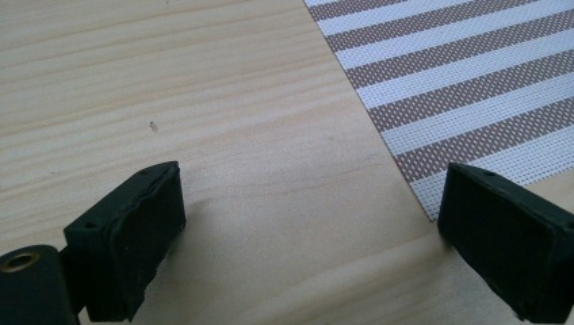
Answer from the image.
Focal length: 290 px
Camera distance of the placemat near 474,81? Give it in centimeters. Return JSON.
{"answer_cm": 13}

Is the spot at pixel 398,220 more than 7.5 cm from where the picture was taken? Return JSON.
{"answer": true}

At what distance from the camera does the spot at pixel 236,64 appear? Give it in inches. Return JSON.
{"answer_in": 5}

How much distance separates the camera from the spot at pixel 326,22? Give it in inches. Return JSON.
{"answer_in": 6}

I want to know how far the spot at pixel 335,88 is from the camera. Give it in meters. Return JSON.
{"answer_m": 0.13}

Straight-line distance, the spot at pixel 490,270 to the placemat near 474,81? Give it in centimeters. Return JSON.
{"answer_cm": 9}

